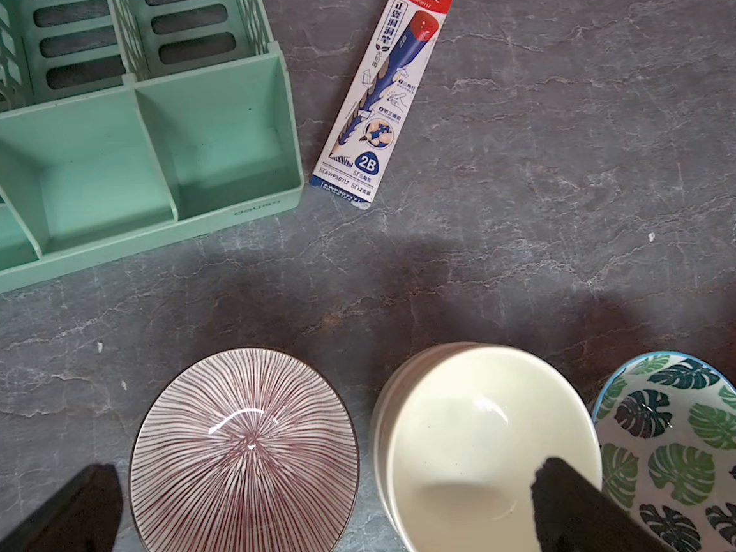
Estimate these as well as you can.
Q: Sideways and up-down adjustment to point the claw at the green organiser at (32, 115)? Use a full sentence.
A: The in-plane displacement between the gripper axis and the green organiser amounts to 15.1 centimetres to the left and 4.1 centimetres up.
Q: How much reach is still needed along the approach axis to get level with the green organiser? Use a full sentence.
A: The forward offset of the green organiser from the gripper's fingertips along the gripper's pointing direction is 16.3 centimetres.
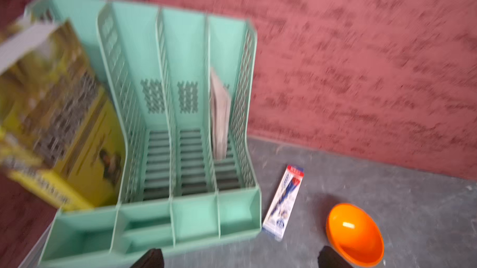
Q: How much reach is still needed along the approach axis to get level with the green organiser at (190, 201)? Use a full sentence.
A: The forward offset of the green organiser from the gripper's fingertips along the gripper's pointing direction is 18.4 centimetres.
